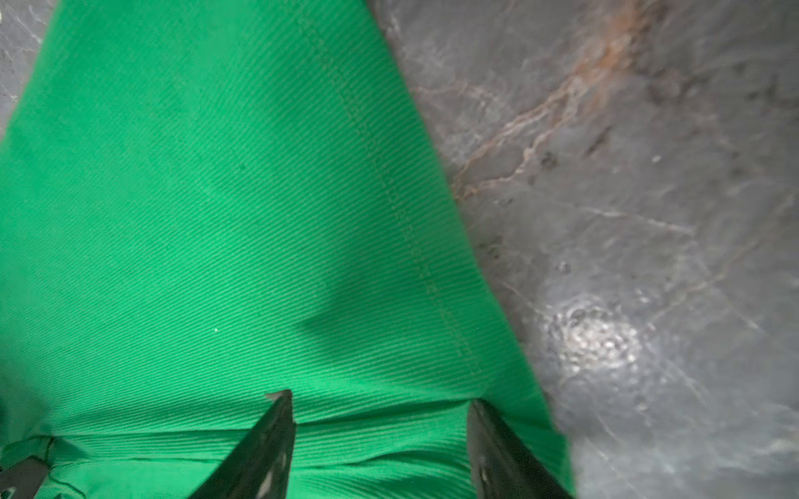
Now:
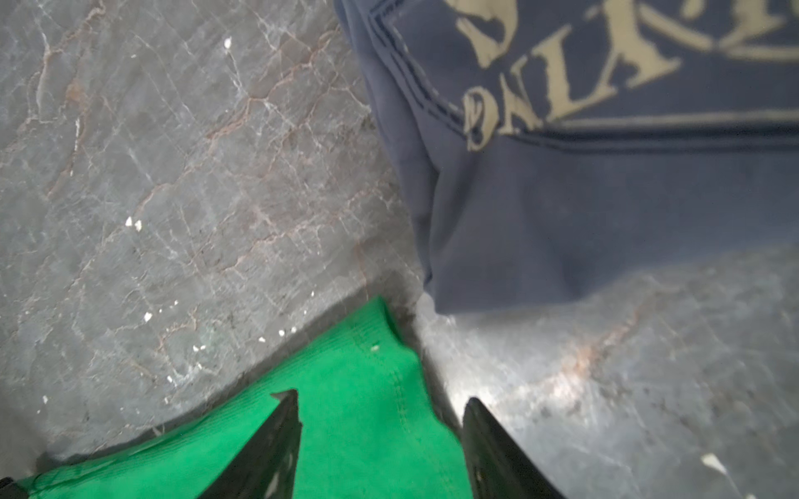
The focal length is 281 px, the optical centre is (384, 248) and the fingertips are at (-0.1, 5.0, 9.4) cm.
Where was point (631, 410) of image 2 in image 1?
[706, 118]
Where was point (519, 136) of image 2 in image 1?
out of view
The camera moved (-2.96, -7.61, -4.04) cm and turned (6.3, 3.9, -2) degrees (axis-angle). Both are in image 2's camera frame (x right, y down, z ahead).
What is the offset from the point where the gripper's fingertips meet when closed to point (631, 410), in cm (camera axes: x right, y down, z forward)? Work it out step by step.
Match in image 1: (706, 118)
Lens distortion: small
With the camera's turn undone = (706, 118) rotated by (-6.3, -3.9, 2) degrees = (657, 171)
Disparity in y = 171 − 410 = -239 px
Pixels from centre = 171 − 248 = -77 px
Depth = (focal length × move down − pixels from centre × move ahead) ÷ disparity = (281 × (-7.61) − (-77) × (-4.04)) ÷ (-239) = (-2138.41 − 311.08) ÷ (-239) = -2449.49 ÷ (-239) = 10.2 cm
Right of the camera ≈ 9.0 cm
Down from the camera ≈ 5.5 cm
From the fingertips = (right, down, depth) − fingertips = (9.0, 5.5, 10.2) − (-0.1, 5.0, 9.4) = (9.1, 0.5, 0.8) cm
Is that point where the fingertips would close? no
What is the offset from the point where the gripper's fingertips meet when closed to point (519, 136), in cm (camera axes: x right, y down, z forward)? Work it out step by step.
Match in image 1: out of view, so can't triangulate
Depth by eye ≈ 7.8 cm
Right of the camera = (x − centre x) × depth ÷ focal length = (519 − 384) × 7.8 ÷ 281 = 3.7 cm
Down from the camera = (y − centre y) × depth ÷ focal length = (136 − 248) × 7.8 ÷ 281 = -3.1 cm
From the fingertips = (right, down, depth) − fingertips = (3.7, -3.1, 7.8) − (-0.1, 5.0, 9.4) = (3.8, -8.1, -1.6) cm
Is that point where the fingertips would close? no
